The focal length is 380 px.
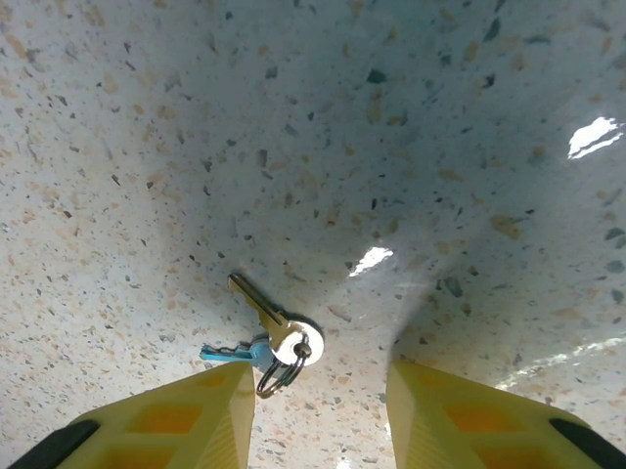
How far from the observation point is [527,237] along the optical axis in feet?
0.225

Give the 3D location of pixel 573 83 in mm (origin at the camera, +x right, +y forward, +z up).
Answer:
(38, 55, 22)

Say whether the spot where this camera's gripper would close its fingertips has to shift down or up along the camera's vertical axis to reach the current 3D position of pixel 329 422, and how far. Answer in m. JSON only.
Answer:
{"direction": "down", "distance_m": 0.021}

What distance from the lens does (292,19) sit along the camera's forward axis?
6.0 cm

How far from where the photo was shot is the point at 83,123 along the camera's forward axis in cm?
8.2

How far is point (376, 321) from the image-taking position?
89 mm

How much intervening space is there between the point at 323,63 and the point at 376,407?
88mm

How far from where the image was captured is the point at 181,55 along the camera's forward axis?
68 mm

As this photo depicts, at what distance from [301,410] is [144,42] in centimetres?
10.3

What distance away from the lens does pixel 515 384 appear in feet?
0.286

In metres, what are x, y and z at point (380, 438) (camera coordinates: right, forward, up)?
(0.019, 0.112, -0.059)

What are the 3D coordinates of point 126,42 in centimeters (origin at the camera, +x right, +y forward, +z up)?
(-3.5, 7.0, 3.6)

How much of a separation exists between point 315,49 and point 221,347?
83 mm

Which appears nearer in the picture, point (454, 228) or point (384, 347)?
point (454, 228)

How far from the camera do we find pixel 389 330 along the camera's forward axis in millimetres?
89

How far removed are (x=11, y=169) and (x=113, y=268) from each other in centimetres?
3.5

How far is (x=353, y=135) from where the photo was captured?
0.222 ft

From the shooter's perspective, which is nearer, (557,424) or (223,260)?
(557,424)

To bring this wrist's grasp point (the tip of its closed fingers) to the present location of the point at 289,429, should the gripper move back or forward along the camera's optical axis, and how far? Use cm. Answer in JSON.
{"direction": "forward", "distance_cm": 2.9}

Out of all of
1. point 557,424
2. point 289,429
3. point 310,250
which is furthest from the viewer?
point 289,429

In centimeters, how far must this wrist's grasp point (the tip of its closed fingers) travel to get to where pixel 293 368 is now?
1.0

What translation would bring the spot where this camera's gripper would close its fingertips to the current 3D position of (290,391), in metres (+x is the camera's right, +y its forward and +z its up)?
(-0.008, 0.018, -0.010)

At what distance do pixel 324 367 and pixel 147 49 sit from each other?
0.083 m

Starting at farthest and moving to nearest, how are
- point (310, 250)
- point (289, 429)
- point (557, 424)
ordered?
point (289, 429) > point (310, 250) > point (557, 424)

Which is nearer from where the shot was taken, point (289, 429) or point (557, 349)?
point (557, 349)

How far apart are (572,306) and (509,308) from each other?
11 millimetres

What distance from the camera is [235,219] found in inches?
3.32
